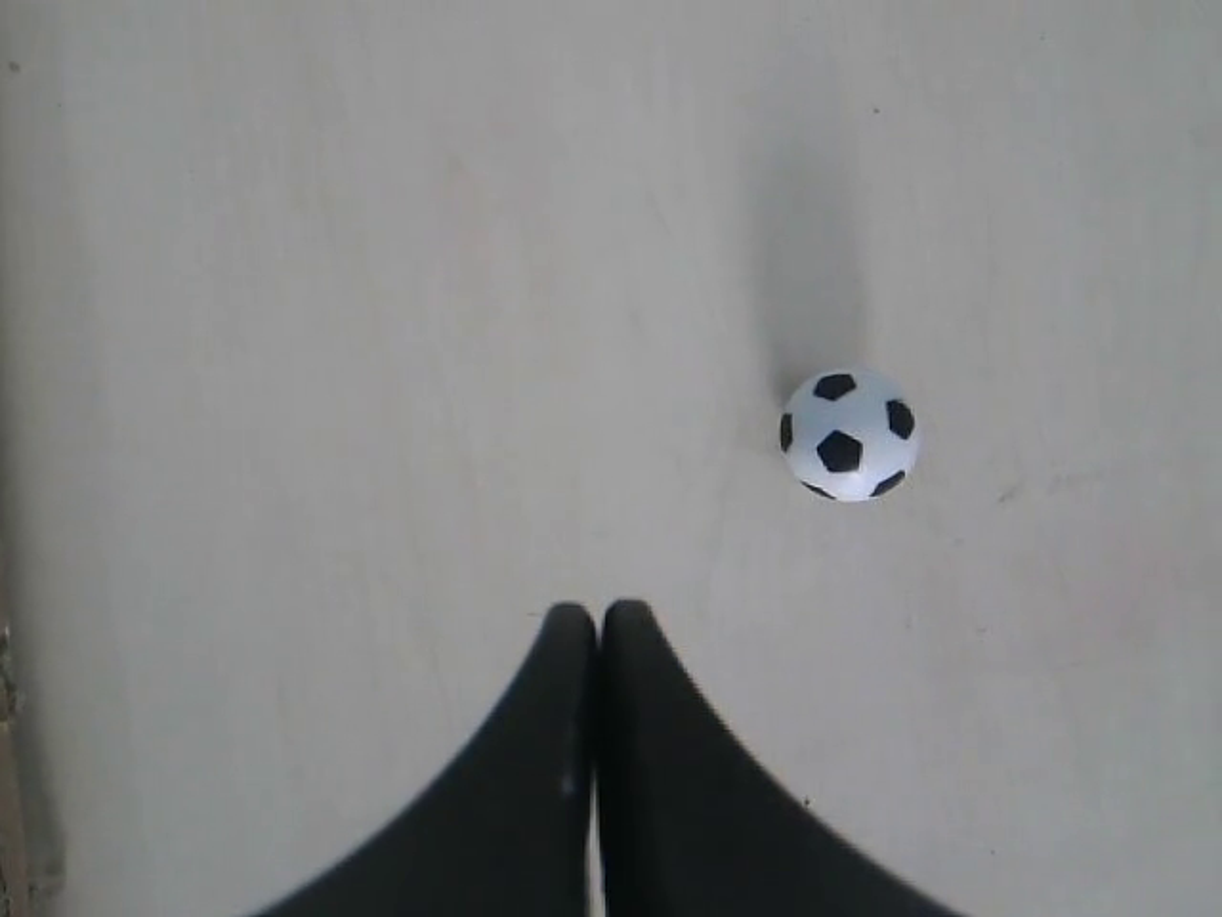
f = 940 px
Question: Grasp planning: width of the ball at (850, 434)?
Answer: around 33mm

